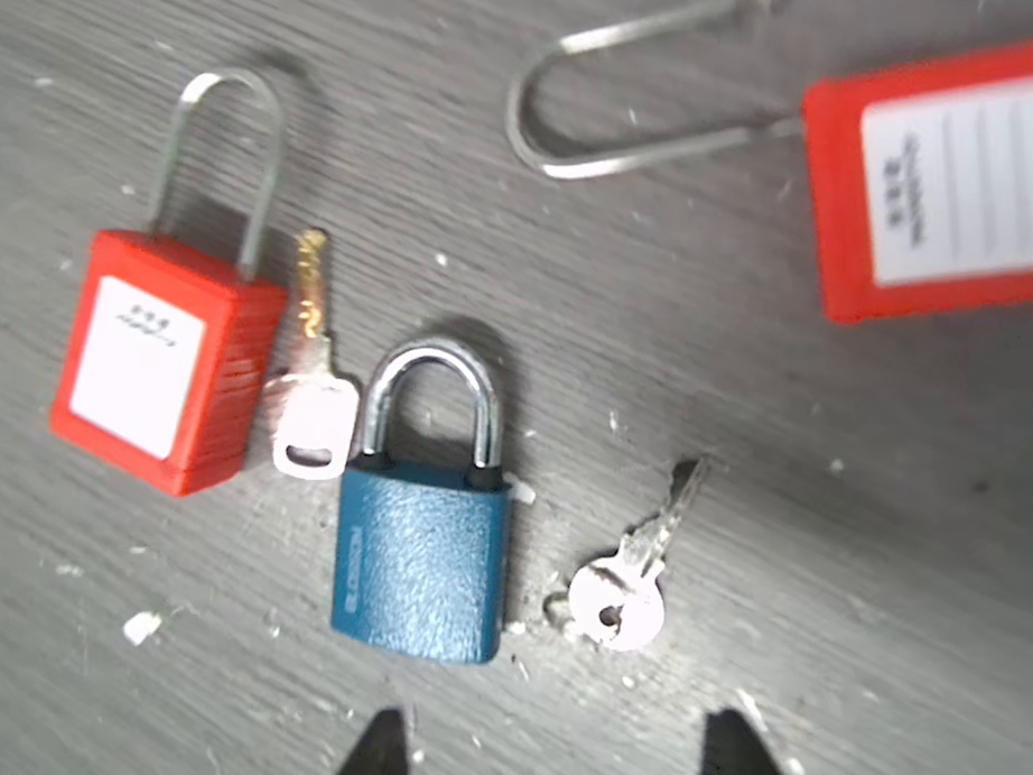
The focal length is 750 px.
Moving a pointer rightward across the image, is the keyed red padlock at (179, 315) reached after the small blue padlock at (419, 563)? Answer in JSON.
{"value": "no"}
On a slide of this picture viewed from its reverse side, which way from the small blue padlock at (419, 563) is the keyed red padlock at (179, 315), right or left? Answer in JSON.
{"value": "right"}
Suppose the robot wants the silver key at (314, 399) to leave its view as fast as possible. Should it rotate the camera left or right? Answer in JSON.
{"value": "right"}
